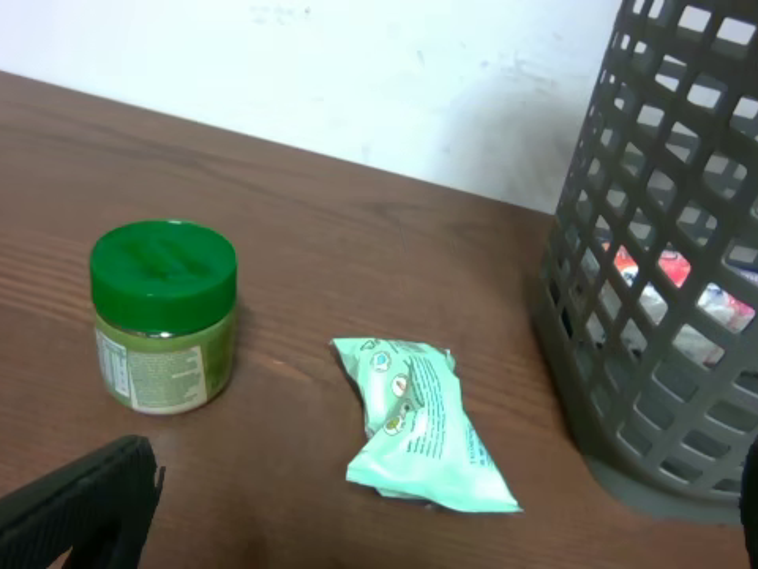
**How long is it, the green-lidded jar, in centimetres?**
9.9

